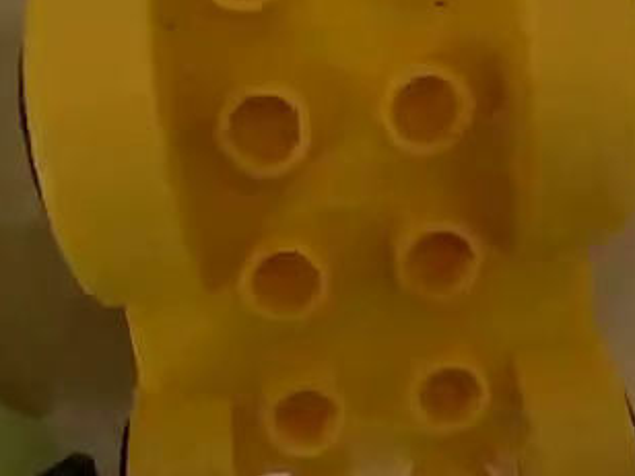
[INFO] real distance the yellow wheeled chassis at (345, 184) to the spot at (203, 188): 0.5 inches
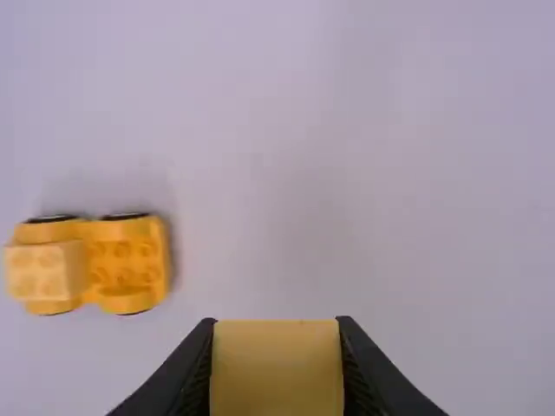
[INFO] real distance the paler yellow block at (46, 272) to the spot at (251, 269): 4.6 inches
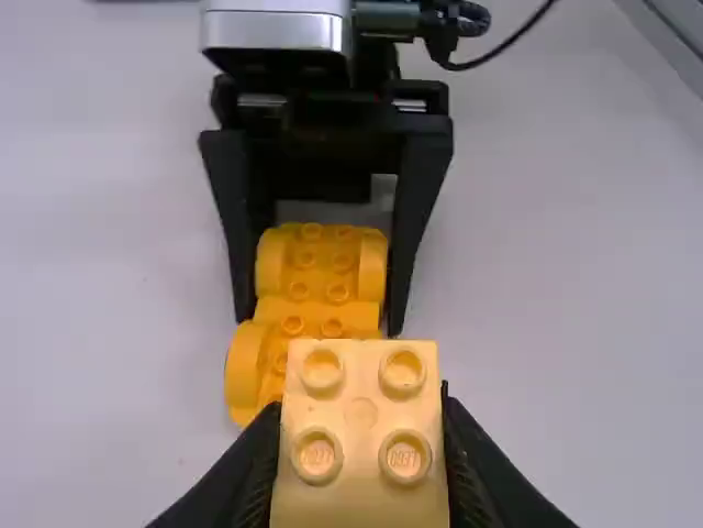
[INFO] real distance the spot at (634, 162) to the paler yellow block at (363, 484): 10.9 inches
